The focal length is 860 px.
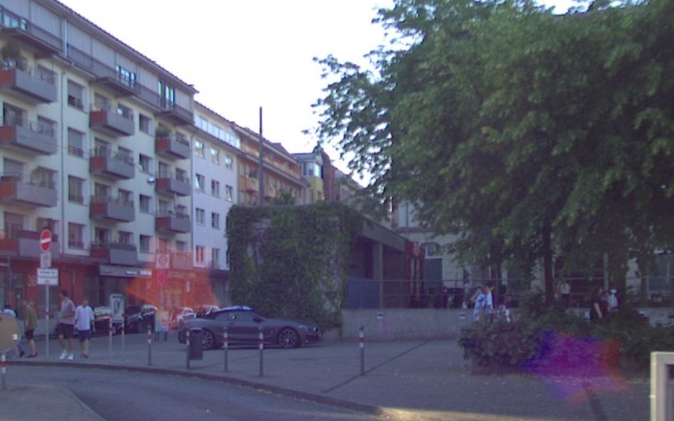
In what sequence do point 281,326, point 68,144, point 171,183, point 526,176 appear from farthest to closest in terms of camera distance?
point 171,183 → point 68,144 → point 281,326 → point 526,176

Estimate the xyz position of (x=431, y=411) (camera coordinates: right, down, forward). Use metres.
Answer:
(1.24, 2.59, 11.25)

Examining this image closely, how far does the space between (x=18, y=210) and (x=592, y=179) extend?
1447 inches

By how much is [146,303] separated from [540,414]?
52.0 m

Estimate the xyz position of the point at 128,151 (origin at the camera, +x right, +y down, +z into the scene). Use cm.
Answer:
(-1438, -398, 5836)

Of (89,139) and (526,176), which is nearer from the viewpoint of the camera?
(526,176)

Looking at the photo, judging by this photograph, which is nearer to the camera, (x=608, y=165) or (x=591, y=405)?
(x=591, y=405)

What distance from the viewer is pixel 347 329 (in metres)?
30.8

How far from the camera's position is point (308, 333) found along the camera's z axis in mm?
27820

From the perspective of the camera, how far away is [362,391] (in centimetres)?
1410

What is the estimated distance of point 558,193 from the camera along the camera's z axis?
15.0m

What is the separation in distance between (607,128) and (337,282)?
1696 cm

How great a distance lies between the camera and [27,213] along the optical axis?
45.6 metres

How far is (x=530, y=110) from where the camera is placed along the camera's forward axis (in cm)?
1572

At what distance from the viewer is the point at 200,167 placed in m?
72.5

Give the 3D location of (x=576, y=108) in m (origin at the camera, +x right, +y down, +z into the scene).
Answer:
(4.07, -1.66, 15.31)

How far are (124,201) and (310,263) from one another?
30836 mm

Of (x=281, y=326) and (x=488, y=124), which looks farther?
(x=281, y=326)

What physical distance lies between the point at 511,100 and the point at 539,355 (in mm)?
4400

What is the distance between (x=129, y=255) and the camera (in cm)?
5440

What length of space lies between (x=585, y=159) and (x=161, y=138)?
165 ft

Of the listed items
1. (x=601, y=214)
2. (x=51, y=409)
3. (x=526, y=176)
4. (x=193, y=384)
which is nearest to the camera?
(x=51, y=409)

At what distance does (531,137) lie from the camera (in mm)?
15491
